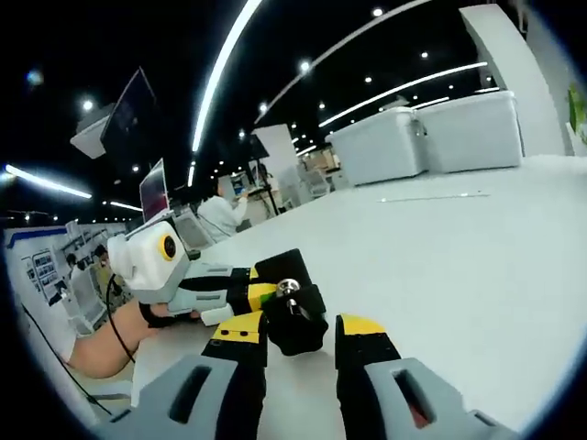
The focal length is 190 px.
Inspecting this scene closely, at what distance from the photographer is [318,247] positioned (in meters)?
0.329

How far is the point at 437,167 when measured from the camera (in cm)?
61.6

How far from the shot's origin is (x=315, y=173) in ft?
10.957

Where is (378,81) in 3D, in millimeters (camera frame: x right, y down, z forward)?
(1842, -3416, 3528)

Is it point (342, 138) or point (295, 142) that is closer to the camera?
point (342, 138)

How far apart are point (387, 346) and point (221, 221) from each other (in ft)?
5.419

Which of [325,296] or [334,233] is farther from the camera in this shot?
[334,233]

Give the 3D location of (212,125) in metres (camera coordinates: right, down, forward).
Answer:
(-1.963, -2.102, 3.516)

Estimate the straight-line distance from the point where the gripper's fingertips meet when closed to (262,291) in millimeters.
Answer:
71

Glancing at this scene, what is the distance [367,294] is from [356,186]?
83.5 centimetres

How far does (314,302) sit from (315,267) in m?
0.123

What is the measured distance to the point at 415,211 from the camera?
1.087ft

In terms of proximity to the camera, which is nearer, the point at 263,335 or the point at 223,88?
the point at 263,335

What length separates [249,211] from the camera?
200.9 cm

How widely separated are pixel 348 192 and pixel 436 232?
631mm

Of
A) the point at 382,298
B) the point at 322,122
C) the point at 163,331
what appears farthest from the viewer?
the point at 322,122

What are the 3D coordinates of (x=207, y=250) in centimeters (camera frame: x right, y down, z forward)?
(-32.3, 10.0, 60.1)

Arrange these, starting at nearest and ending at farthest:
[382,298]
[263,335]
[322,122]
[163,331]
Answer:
1. [263,335]
2. [382,298]
3. [163,331]
4. [322,122]

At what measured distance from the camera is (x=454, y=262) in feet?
0.491

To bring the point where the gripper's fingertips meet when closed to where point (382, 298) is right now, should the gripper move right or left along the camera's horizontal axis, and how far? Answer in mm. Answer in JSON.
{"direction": "right", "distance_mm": 60}

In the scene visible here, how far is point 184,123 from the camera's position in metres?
2.860

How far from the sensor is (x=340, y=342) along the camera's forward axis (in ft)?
0.234

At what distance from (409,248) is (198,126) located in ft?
13.229

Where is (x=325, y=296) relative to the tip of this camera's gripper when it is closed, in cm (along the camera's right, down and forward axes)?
(1.2, 2.2, 6.0)

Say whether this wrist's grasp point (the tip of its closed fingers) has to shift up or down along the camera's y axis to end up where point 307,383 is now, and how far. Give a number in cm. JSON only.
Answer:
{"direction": "down", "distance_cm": 5.0}

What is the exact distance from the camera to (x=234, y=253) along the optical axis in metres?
0.464

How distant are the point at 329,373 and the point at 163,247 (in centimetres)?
17.5
